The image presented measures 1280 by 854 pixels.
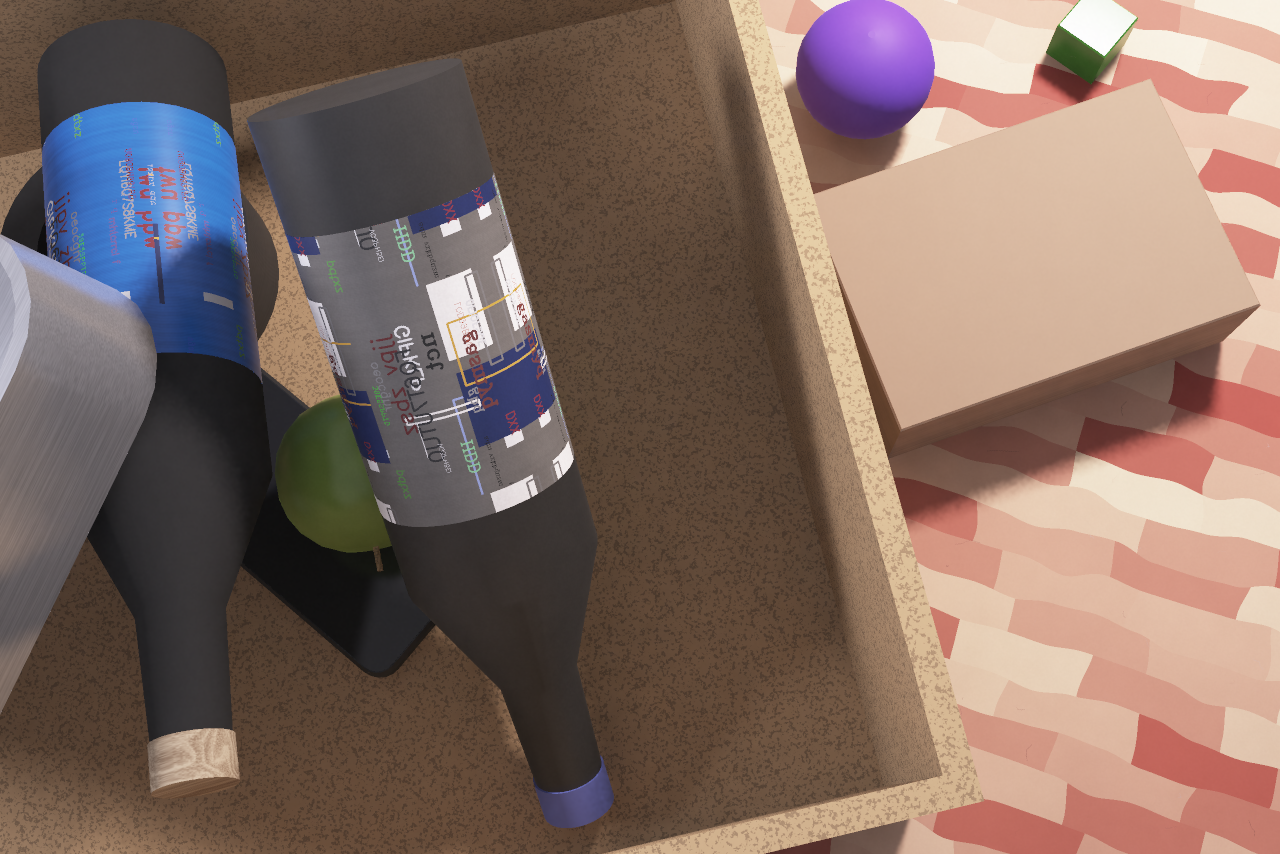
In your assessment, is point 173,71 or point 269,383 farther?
point 269,383

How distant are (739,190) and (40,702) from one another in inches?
14.84

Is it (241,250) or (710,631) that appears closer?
(241,250)

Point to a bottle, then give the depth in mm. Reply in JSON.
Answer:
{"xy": [448, 390], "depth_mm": 516}

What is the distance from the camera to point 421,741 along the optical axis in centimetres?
64.2

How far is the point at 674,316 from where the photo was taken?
685 millimetres

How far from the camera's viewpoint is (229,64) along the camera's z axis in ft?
2.26

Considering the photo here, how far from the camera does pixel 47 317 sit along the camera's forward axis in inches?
19.01

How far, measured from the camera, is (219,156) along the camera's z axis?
60.1 centimetres

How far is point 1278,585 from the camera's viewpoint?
0.65m

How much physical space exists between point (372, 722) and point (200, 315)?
0.20m

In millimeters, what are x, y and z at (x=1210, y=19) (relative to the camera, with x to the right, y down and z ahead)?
(271, -194, 713)

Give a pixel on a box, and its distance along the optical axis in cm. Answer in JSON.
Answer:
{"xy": [1030, 266], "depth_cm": 63.3}

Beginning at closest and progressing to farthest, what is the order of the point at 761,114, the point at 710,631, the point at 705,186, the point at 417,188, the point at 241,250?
the point at 417,188 < the point at 761,114 < the point at 241,250 < the point at 710,631 < the point at 705,186

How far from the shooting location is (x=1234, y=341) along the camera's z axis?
673mm

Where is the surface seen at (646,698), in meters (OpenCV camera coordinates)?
(0.003, 0.116, 0.642)

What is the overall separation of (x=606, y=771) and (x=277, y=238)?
292mm

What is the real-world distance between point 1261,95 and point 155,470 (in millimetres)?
522

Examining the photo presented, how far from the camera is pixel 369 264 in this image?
1.637 ft
